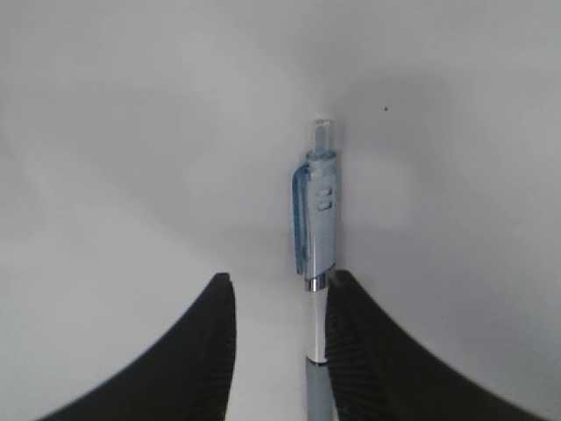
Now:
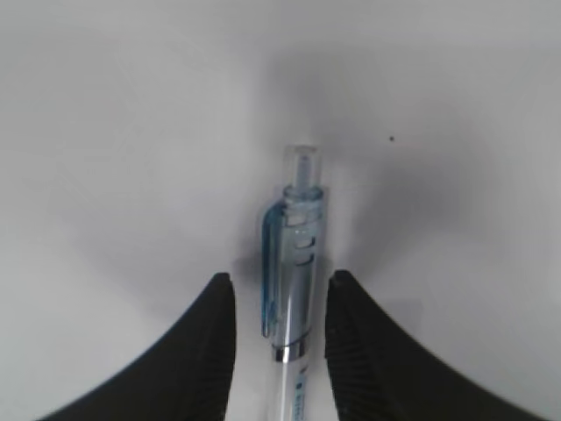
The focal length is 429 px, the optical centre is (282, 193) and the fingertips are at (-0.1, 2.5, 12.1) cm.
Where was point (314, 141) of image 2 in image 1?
[328, 115]
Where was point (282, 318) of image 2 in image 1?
[311, 256]
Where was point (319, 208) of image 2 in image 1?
[334, 165]
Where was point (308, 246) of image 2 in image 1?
[327, 194]
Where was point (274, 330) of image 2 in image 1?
[306, 267]
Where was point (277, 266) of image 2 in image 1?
[305, 214]
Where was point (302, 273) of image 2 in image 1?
[324, 217]
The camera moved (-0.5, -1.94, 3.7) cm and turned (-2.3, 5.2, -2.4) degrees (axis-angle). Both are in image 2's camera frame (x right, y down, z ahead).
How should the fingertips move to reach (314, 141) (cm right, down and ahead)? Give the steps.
Match in image 1: (328, 115)
Lens distortion: small
With the camera's turn undone = (328, 115) rotated by (2.3, -5.2, 2.4) degrees = (293, 99)
Disparity in y = 99 − 141 = -42 px
Pixels from centre = 99 − 193 = -94 px
Depth = (focal length × move down − pixels from centre × move ahead) / disparity = (429 × (-1.94) − (-94) × 3.7) / (-42) = (-832.26 − (-347.8)) / (-42) = -484.46 / (-42) = 11.5 cm
Right of the camera = (x − centre x) × depth / focal length = (314 − 282) × 11.5 / 429 = 0.9 cm
Down from the camera = (y − centre y) × depth / focal length = (141 − 193) × 11.5 / 429 = -1.4 cm
Offset = (right, down, depth) − fingertips = (0.9, -1.4, 11.5) − (-0.1, 2.5, 12.1) = (1.0, -3.9, -0.6) cm
Between the fingers? no
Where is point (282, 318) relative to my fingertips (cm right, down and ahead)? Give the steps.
Match in image 1: (311, 256)
Lens distortion: small
With the camera's turn undone = (311, 256) rotated by (2.3, -5.2, 2.4) degrees = (270, 239)
Disparity in y = 239 − 318 = -79 px
Pixels from centre = 239 − 193 = 46 px
Depth = (focal length × move down − pixels from centre × move ahead) / disparity = (429 × (-1.94) − 46 × 3.7) / (-79) = (-832.26 − 170.2) / (-79) = -1002.46 / (-79) = 12.7 cm
Right of the camera = (x − centre x) × depth / focal length = (282 − 282) × 12.7 / 429 = 0.0 cm
Down from the camera = (y − centre y) × depth / focal length = (318 − 193) × 12.7 / 429 = 3.7 cm
Offset = (right, down, depth) − fingertips = (0.0, 3.7, 12.7) − (-0.1, 2.5, 12.1) = (0.1, 1.2, 0.6) cm
Between the fingers? maybe
